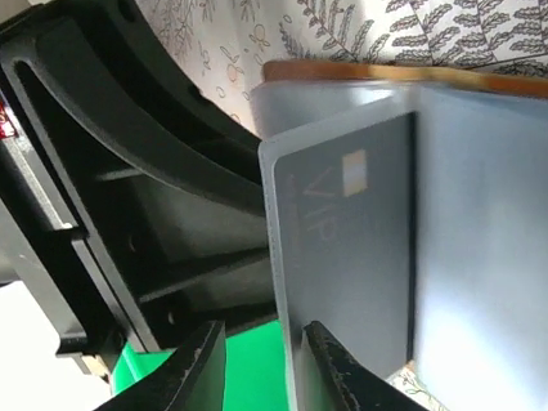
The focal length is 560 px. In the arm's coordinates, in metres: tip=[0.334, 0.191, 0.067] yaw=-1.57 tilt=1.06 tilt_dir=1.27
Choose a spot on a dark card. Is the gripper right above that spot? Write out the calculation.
Dark card: pixel (351, 244)
Going straight down, the gripper lands at: (362, 291)
Error right in the image ≈ -0.001 m
Error up in the image ≈ 0.017 m
Image right, in the arm's axes = (cos(yaw), sin(yaw)) = (cos(-1.57), sin(-1.57)) = (0.001, -1.000)
Image up, in the arm's axes = (-sin(yaw), cos(yaw)) = (1.000, 0.001)
Move = error right × image right + error up × image up = -0.001 × (0.001, -1.000) + 0.017 × (1.000, 0.001) = (0.017, 0.001) m
New position = tip + move = (0.334, 0.191) + (0.017, 0.001) = (0.351, 0.192) m
Length of the move = √(0.017² + 0.001²) = 0.017 m
Lined up (within 0.02 m)? 0.017 < 0.02, so yes
